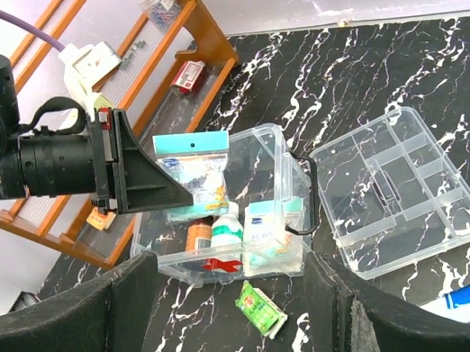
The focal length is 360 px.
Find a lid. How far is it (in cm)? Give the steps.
Location: (399, 204)
Edge pixels: (331, 226), (453, 165)
Span in pixels = √((453 − 331)² + (226 − 165)²) = 136 px
Actual span ≈ 16.0 cm
Distance = focal length × actual span / span in pixels = 360 × 16.0 / 136 = 42.4 cm
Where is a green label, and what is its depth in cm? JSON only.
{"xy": [223, 230], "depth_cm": 50.2}
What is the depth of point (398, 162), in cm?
45.6
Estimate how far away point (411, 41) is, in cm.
54.3
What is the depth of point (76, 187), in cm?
32.6
